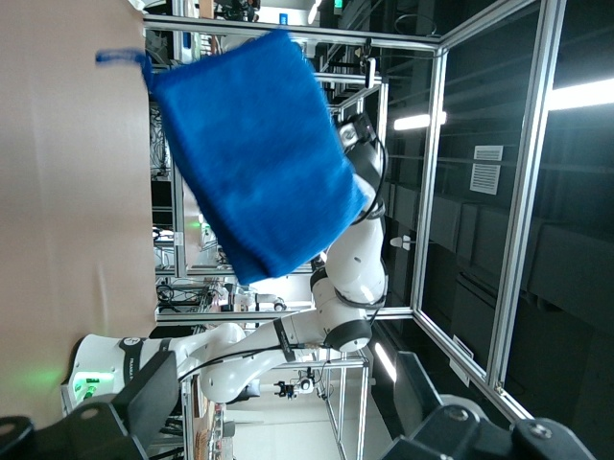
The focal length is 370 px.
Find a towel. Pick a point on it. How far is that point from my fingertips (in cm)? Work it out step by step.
Where the fingertips would meet: pixel (286, 374), depth ≈ 16.4 cm
Towel: pixel (256, 150), depth ≈ 25.1 cm
Ahead = object depth − fingertip depth = 25.1 − 16.4 = 8.7 cm
Right of the fingertips ≈ -2.6 cm
Down from the fingertips ≈ -11.9 cm
Straight-line distance = √(ahead² + right² + down²) = √(8.7² + (-2.6)² + (-11.9)²) = 15.0 cm
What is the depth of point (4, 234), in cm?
61.7
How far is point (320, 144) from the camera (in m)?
0.258
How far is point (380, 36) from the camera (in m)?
1.325
